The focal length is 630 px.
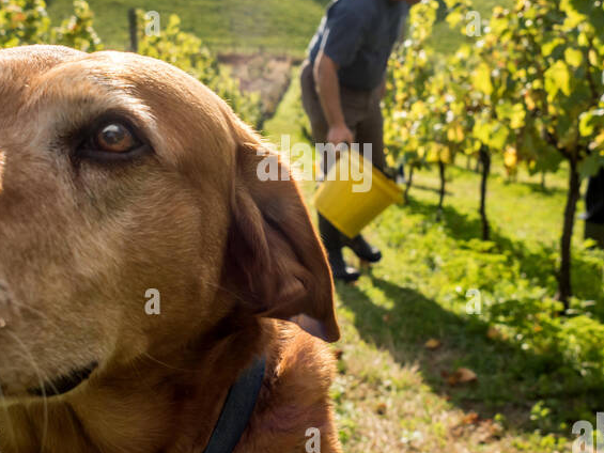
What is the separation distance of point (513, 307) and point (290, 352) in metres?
4.23

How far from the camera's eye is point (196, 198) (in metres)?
1.86

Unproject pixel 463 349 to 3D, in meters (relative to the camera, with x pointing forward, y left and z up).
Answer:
(5.29, -1.37, -1.04)

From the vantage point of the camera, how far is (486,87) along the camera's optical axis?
7144mm

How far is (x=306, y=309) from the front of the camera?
6.47ft

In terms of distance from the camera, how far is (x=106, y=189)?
5.61 ft

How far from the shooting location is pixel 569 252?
20.3 feet

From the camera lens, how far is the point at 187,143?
1.85m

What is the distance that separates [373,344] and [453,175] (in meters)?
17.0

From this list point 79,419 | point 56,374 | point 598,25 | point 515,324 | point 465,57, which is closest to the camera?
point 56,374

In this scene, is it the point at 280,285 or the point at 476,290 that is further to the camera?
the point at 476,290

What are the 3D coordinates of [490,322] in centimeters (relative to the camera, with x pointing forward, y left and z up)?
(561, -169, -85)

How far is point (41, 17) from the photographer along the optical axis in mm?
9850

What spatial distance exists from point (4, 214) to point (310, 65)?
533cm

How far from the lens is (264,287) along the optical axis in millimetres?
1949

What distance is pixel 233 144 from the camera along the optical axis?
6.78 ft

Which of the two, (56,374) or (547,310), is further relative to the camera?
(547,310)

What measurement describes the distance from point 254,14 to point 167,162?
42.9m

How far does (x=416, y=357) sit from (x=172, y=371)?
12.0 feet

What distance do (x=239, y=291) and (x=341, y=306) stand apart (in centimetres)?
419

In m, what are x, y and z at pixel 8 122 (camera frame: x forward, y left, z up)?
(1.75, 0.82, 0.29)

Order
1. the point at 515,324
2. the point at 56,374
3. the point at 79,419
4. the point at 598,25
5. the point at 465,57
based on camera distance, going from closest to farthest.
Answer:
1. the point at 56,374
2. the point at 79,419
3. the point at 598,25
4. the point at 515,324
5. the point at 465,57

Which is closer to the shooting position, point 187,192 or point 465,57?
point 187,192
